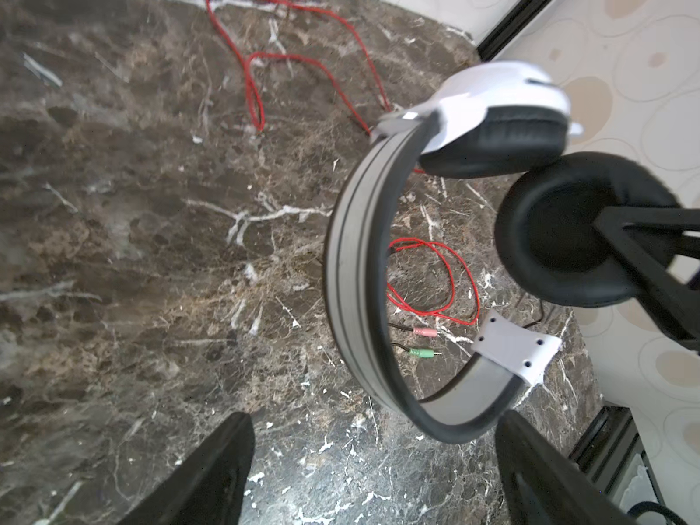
**How far is point <482, 431> to point <484, 337>, in centimetres? Reply in plain English.**
They're about 5.9 cm apart.

**Does the camera see point <313, 284> from a shorter distance than point <425, 113>?**
no

**Which is farther from the spot the photo was taken from, point <484, 337> or point <482, 431>? Reply in plain English.**
Point <484, 337>, by depth.

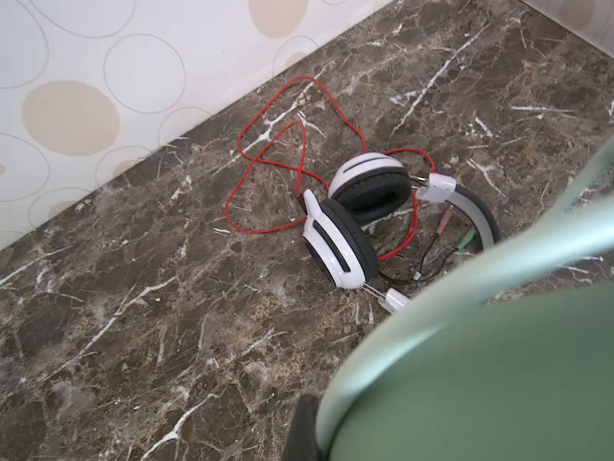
**How far is point <194, 399> to point <67, 309>, in centimetres? Reply in plain English.**
They're about 22.6 cm apart.

**Does the camera see point <415, 34> from a shorter distance than point <93, 346>?**
no

**Which is farther from the spot the photo was taken from, point <50, 263> or point <232, 392>? Reply in plain English.**
Point <50, 263>, by depth.

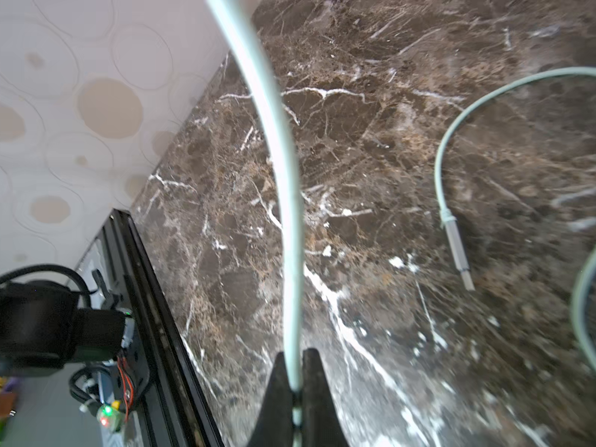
**How far is point <22, 147> to point <549, 308>, in centimetres? Reply in plain English.**
They're about 71.1 cm apart.

**Does the camera see point <403, 46> from a shorter distance than point <323, 413>?**
no

**Which is farther from the spot the photo was taken from, point <501, 51> or point <22, 147>? Reply in plain English.**
Point <22, 147>, by depth.

